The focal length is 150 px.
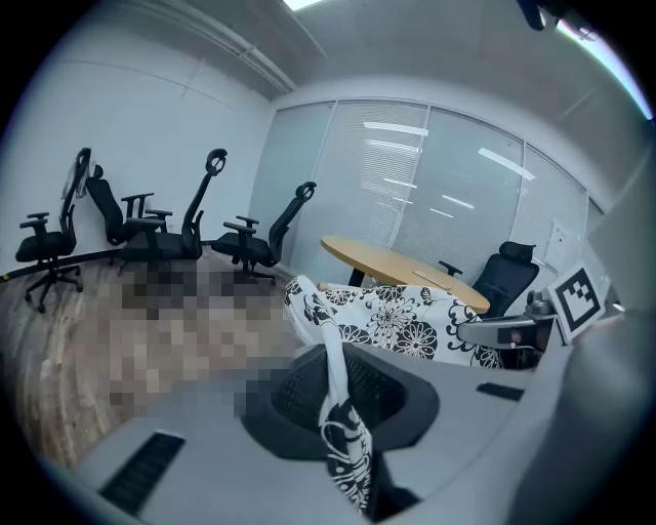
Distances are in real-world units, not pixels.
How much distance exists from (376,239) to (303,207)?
3.064 ft

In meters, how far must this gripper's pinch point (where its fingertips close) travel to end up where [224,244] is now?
1.312

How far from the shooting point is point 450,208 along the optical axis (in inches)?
44.64

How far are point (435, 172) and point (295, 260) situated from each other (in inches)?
70.67

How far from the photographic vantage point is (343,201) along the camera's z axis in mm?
1561

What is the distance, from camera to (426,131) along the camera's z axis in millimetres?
1074

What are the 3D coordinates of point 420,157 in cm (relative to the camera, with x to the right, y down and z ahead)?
(84.9, -99.8, 116.0)

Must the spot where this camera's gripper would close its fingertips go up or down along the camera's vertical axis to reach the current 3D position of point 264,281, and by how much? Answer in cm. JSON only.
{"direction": "down", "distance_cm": 13.1}

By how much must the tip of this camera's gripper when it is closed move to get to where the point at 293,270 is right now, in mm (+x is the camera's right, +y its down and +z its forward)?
(-478, 32, 1854)

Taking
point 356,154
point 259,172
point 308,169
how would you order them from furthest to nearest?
point 259,172 → point 308,169 → point 356,154

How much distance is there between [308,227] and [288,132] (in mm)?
1393

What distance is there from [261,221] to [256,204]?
0.301 metres

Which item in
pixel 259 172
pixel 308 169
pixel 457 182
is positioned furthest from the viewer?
pixel 259 172

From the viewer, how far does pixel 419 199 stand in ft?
4.073

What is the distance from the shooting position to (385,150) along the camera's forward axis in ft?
4.213

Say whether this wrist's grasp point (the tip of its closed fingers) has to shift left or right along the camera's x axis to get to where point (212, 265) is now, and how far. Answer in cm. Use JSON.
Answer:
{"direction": "left", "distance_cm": 129.7}

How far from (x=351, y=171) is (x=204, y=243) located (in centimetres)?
213.8

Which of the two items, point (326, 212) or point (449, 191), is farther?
point (326, 212)

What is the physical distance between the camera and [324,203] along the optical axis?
5.431 feet

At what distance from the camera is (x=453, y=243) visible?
3.819 ft

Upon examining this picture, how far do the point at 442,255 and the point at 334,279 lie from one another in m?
1.113

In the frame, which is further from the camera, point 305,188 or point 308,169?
point 308,169

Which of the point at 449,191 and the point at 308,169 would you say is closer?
the point at 449,191

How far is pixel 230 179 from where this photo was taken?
5.959 feet

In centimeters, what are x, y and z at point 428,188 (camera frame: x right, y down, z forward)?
(89.9, -68.8, 118.7)

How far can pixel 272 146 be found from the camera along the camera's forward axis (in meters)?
1.847

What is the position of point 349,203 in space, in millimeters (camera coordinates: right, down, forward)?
(197, -625, 1538)
